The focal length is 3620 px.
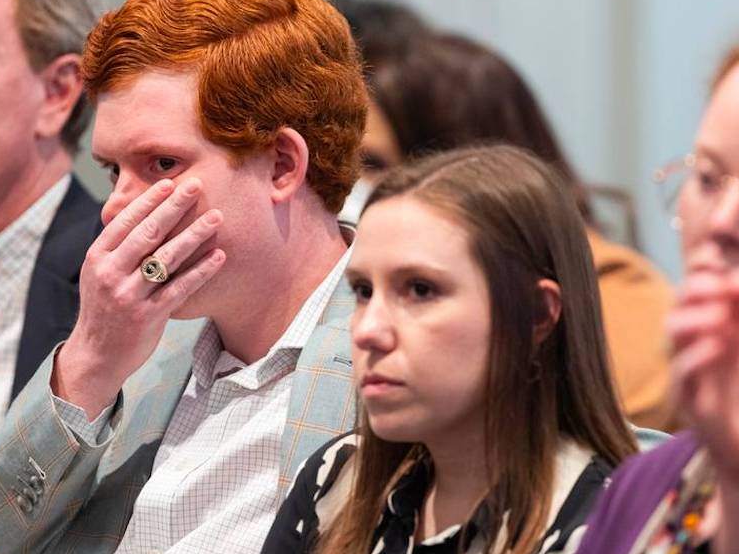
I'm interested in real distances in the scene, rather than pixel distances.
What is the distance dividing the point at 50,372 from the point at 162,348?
262mm

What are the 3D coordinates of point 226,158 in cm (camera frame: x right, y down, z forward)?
(-19, -16, 489)

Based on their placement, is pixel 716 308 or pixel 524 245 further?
pixel 524 245

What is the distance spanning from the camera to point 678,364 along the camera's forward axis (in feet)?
8.74

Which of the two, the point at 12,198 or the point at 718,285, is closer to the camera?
the point at 718,285

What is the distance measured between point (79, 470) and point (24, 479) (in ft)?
0.26

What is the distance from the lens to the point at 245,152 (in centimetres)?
489

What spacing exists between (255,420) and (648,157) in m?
4.48

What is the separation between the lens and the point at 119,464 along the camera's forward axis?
5147 mm

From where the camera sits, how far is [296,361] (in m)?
4.90

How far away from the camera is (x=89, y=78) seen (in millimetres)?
5090

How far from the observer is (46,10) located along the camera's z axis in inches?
261

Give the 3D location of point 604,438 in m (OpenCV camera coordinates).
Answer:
(0.27, 0.18, 4.09)

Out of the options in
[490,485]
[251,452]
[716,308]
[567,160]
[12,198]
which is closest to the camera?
[716,308]

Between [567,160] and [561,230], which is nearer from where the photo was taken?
[561,230]

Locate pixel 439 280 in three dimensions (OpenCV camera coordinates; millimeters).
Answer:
(77, 4, 3959)

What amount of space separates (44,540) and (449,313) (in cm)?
137

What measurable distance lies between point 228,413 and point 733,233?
6.31ft

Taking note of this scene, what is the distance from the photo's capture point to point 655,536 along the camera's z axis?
3341mm

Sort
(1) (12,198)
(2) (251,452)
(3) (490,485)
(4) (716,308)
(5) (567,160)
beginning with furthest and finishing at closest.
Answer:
1. (5) (567,160)
2. (1) (12,198)
3. (2) (251,452)
4. (3) (490,485)
5. (4) (716,308)

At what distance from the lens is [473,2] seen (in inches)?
386

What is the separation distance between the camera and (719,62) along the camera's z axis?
11.3ft

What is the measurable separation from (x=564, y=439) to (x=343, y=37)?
1.16m
